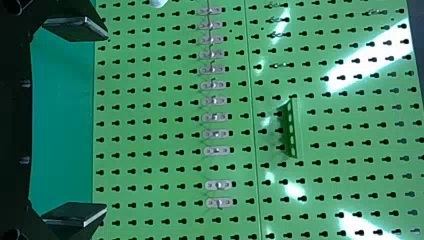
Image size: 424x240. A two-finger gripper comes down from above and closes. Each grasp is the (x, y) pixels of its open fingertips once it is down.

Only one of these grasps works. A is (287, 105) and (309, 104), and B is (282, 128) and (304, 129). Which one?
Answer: B

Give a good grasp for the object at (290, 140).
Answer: [[282, 121], [305, 137]]

